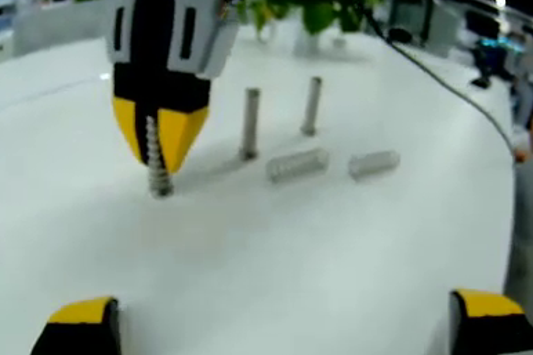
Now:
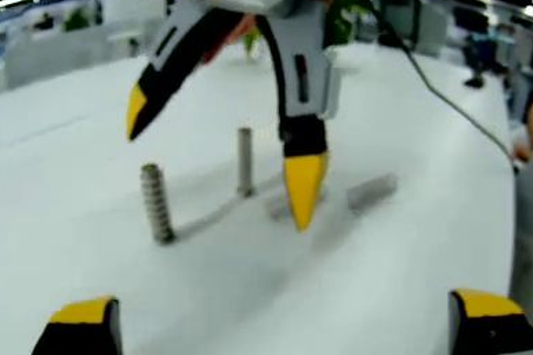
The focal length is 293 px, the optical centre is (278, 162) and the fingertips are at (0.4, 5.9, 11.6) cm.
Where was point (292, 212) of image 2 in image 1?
[293, 177]
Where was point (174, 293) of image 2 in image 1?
[170, 253]
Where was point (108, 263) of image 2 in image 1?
[105, 224]
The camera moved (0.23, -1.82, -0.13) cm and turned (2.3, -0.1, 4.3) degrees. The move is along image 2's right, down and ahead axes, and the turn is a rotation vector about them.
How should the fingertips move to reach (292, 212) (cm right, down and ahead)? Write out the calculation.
In image 1: (293, 177)
Lens distortion: small
Corrected for the turn = (293, 177) rotated by (-2.3, 0.1, -4.3) degrees = (295, 188)
Disparity in y = 188 − 212 = -24 px
Pixels from centre = 188 − 162 = 26 px
Depth = (focal length × move down − pixels from centre × move ahead) ÷ disparity = (293 × (-1.82) − 26 × (-0.13)) ÷ (-24) = (-533.26 − (-3.38)) ÷ (-24) = -529.88 ÷ (-24) = 22.1 cm
Right of the camera = (x − centre x) × depth ÷ focal length = (292 − 278) × 22.1 ÷ 293 = 1.1 cm
Down from the camera = (y − centre y) × depth ÷ focal length = (212 − 162) × 22.1 ÷ 293 = 3.8 cm
From the fingertips = (right, down, depth) − fingertips = (1.1, 3.8, 22.1) − (0.4, 5.9, 11.6) = (0.7, -2.1, 10.5) cm
Between the fingers? no
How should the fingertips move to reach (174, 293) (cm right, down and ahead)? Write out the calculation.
In image 1: (170, 253)
Lens distortion: too large to triangulate
Estimated depth ≈ 15.4 cm
Right of the camera ≈ -6.2 cm
Down from the camera ≈ 7.8 cm
From the fingertips = (right, down, depth) − fingertips = (-6.2, 7.8, 15.4) − (0.4, 5.9, 11.6) = (-6.6, 1.9, 3.8) cm
Between the fingers? no
